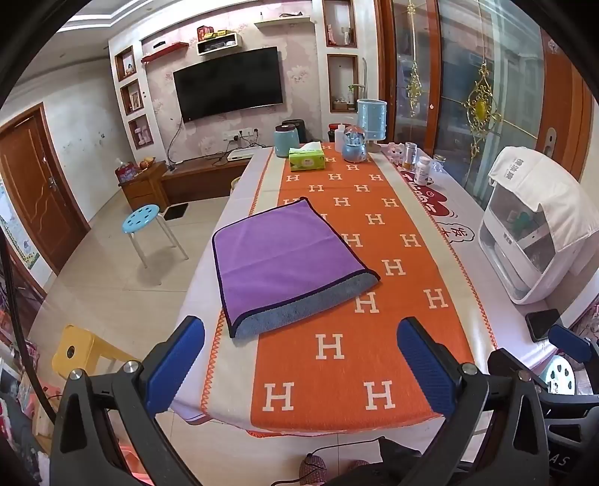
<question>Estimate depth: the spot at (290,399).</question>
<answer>Roughly 11.5in.</answer>
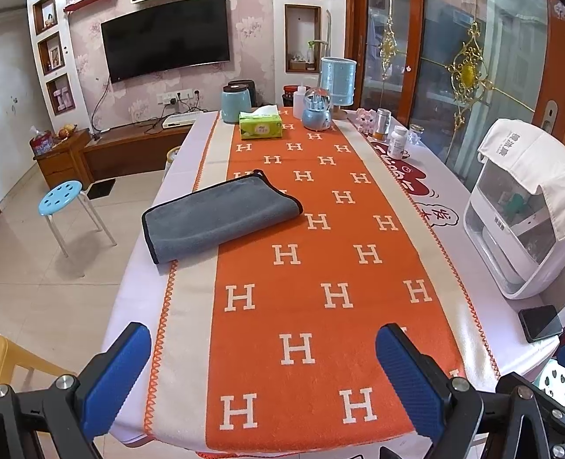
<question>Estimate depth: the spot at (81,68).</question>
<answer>Roughly 66.0in.</answer>
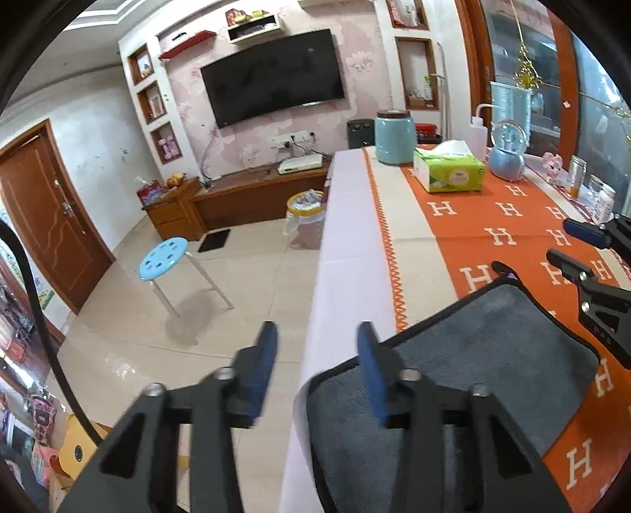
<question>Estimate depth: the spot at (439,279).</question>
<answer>Roughly 10.3in.</answer>
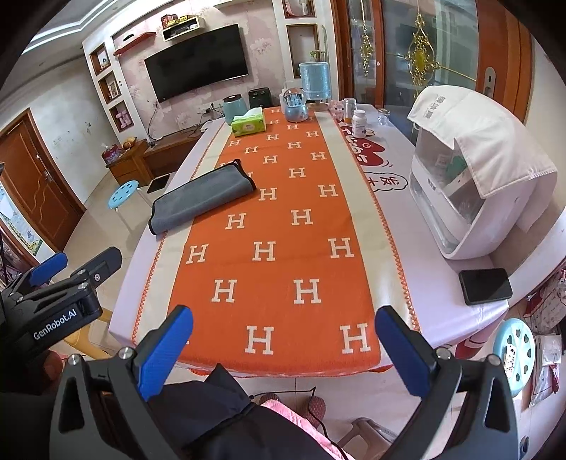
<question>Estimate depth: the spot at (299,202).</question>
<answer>Roughly 20.0in.</answer>
